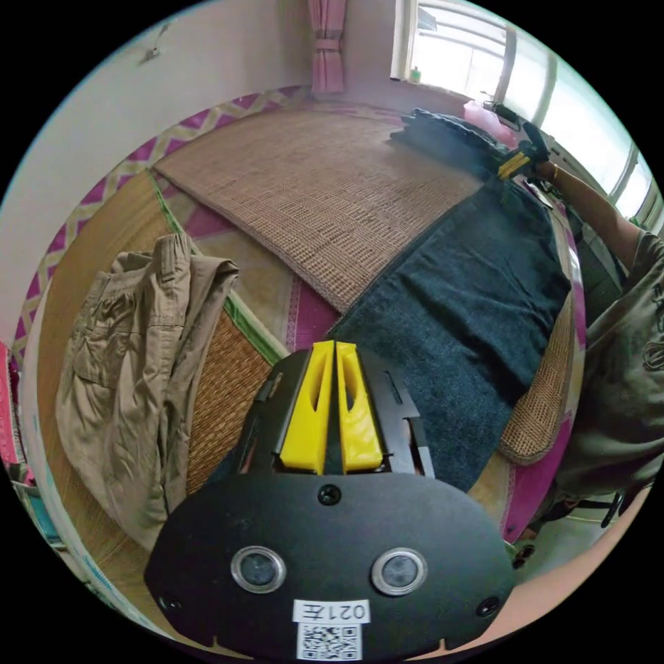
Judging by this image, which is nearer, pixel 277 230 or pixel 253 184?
pixel 277 230

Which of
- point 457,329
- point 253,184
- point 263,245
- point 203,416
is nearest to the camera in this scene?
point 203,416

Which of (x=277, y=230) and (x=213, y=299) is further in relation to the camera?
(x=277, y=230)

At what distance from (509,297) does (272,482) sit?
34.9 cm

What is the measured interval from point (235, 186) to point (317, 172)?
0.592ft

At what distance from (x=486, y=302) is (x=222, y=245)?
0.40m

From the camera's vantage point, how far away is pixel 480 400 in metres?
0.17

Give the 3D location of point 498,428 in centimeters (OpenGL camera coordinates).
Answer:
(18.2, -10.4, -15.8)

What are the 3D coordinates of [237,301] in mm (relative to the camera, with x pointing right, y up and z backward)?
(-111, 36, -222)

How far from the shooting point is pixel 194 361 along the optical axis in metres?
0.18

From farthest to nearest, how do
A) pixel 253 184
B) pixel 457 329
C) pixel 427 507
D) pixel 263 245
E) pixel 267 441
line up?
1. pixel 253 184
2. pixel 263 245
3. pixel 457 329
4. pixel 267 441
5. pixel 427 507

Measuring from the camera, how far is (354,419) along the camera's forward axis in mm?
74

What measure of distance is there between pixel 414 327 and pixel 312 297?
12.3 cm

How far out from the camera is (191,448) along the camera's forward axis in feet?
0.51

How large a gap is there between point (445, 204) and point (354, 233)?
225mm

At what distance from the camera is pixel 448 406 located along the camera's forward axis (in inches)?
6.81

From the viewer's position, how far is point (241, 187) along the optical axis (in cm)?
34.0

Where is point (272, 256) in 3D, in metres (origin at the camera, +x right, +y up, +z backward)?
(-0.082, 0.105, -0.265)

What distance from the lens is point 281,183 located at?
1.100 ft

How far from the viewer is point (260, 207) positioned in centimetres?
30.1

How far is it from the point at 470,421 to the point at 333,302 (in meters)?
0.20

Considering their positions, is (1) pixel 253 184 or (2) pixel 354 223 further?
(1) pixel 253 184

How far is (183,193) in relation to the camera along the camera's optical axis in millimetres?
378
